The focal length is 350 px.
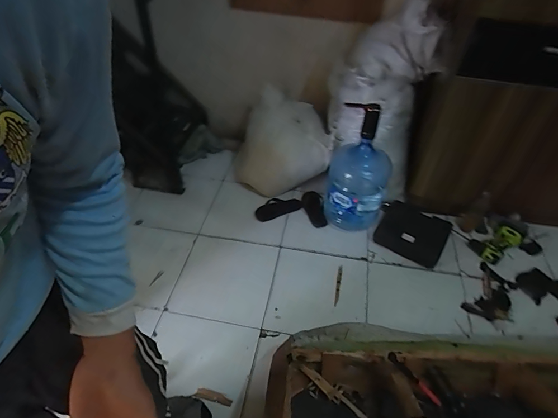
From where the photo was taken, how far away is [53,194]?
381 mm

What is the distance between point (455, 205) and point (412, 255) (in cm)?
33.9

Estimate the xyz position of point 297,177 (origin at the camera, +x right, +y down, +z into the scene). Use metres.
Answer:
(0.085, -0.147, 1.609)

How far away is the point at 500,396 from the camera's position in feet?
3.431

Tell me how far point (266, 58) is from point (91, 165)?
1.502 meters

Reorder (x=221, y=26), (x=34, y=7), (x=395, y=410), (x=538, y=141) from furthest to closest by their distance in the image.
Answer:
1. (x=221, y=26)
2. (x=538, y=141)
3. (x=395, y=410)
4. (x=34, y=7)

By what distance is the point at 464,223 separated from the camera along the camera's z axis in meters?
1.704

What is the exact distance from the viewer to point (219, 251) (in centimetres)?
153.7

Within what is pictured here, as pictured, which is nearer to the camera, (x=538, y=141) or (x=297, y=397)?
(x=297, y=397)

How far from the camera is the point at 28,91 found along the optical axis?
19.1 cm

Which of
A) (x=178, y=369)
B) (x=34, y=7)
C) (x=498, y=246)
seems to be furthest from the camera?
(x=498, y=246)

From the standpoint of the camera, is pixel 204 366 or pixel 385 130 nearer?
pixel 204 366

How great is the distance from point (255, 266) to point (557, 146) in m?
1.246

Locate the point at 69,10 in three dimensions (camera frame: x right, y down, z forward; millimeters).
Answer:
(-110, -104, 181)

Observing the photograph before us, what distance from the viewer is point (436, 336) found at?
1260 mm

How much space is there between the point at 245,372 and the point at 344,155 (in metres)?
0.923

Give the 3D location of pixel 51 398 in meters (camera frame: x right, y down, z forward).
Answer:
(-0.357, 0.297, 0.542)

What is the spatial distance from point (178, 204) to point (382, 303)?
41.01 inches

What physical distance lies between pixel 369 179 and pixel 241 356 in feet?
2.884

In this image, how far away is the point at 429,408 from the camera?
1033mm

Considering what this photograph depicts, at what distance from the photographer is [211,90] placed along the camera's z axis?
6.080ft

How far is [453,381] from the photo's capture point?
111.0cm

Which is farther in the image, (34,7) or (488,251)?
(488,251)
